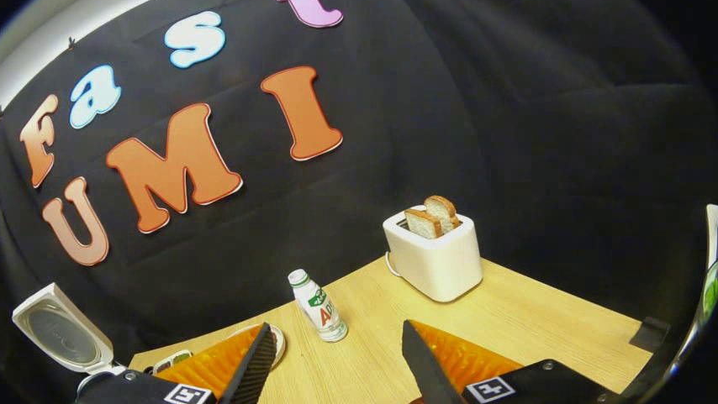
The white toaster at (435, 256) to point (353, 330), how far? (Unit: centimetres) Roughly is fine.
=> 24
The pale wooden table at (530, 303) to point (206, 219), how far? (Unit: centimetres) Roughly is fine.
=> 79
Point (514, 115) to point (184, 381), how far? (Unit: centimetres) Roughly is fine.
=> 90
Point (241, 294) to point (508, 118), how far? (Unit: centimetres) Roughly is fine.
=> 103
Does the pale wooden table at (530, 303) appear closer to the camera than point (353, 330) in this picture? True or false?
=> True.
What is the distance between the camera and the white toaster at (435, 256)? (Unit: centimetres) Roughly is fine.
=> 42
